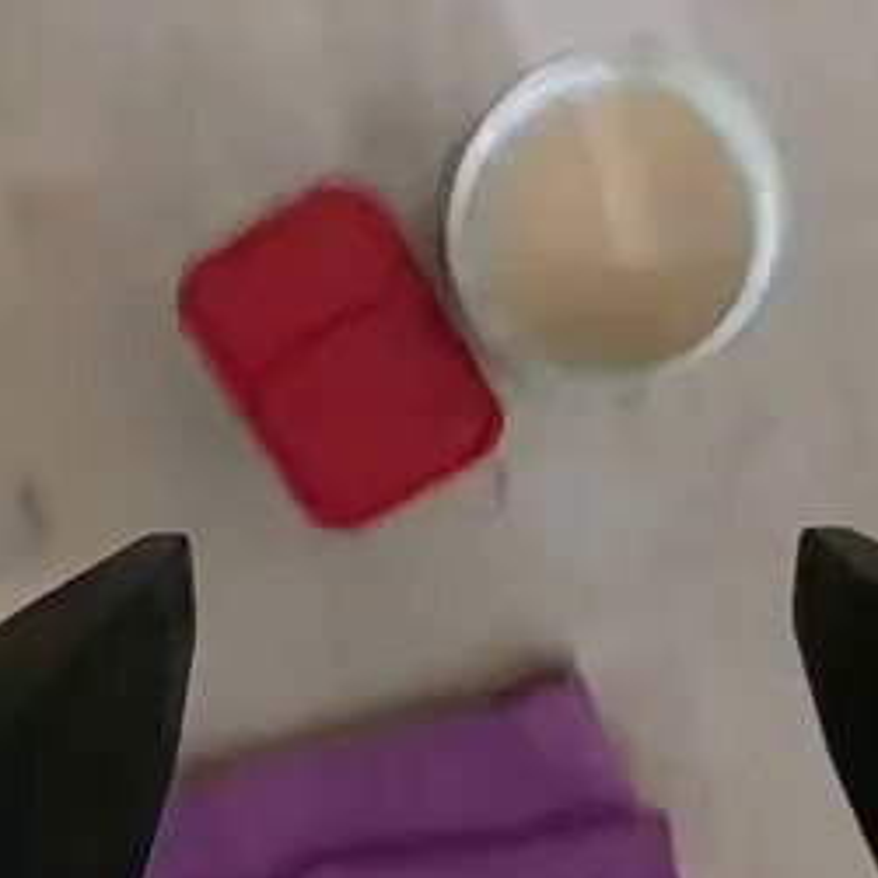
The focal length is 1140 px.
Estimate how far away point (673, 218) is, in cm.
19.4
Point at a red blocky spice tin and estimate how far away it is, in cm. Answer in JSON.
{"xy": [313, 309], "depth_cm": 22.4}
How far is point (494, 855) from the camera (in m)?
0.317
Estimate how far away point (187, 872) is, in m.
0.327
